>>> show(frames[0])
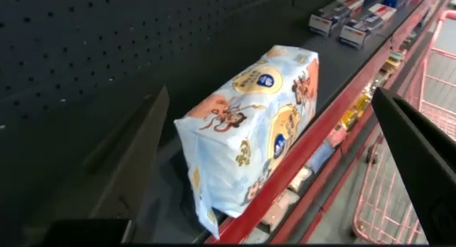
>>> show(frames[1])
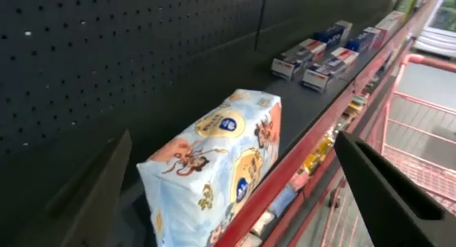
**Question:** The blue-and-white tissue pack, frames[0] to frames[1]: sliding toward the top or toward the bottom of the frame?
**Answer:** Toward the bottom.

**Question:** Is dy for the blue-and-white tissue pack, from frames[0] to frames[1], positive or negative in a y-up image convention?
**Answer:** Negative.

